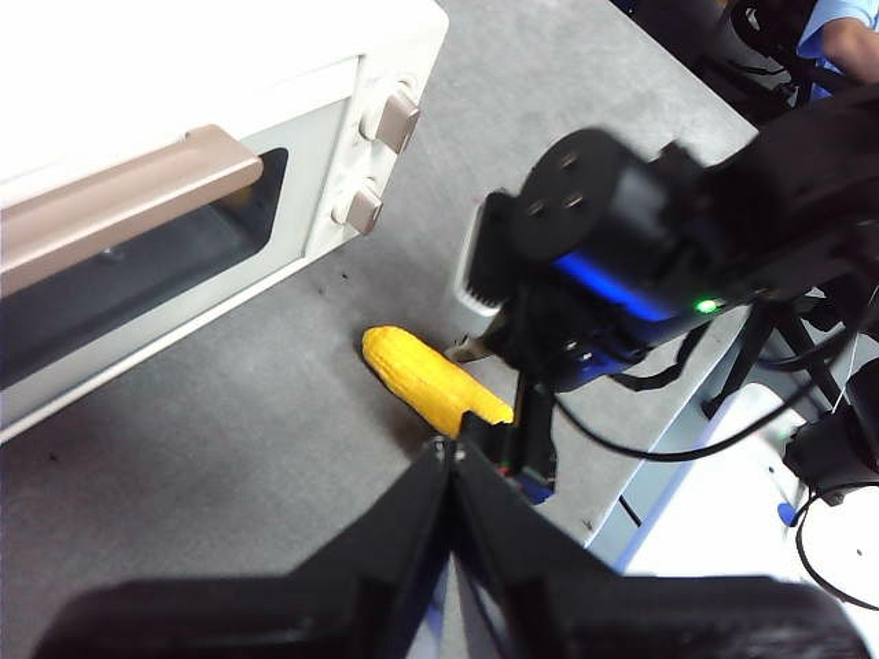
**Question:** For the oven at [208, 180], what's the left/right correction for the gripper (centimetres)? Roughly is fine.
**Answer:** Left 9 cm

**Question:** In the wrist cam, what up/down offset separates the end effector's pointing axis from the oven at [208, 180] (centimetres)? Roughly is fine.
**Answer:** Up 4 cm

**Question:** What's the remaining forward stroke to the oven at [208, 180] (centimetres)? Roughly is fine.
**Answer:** About 12 cm

